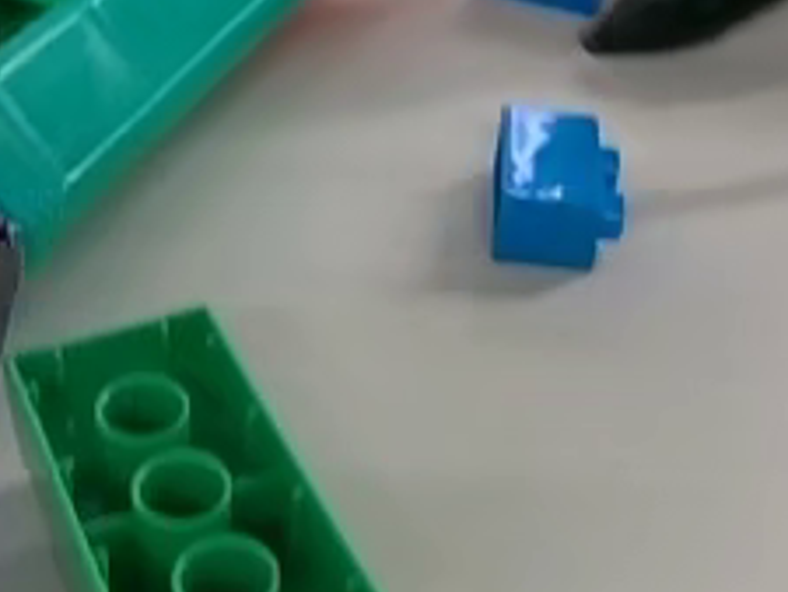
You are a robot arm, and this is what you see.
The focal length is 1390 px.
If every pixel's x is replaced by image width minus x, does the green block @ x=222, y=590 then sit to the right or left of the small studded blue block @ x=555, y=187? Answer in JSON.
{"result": "right"}
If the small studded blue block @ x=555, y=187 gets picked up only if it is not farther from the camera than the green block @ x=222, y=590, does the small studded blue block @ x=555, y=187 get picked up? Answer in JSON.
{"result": "no"}
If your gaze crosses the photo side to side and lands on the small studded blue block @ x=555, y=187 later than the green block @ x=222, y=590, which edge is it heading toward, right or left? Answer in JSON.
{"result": "right"}
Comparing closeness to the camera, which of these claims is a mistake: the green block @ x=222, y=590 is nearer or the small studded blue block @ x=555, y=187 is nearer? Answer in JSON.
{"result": "the small studded blue block is nearer"}
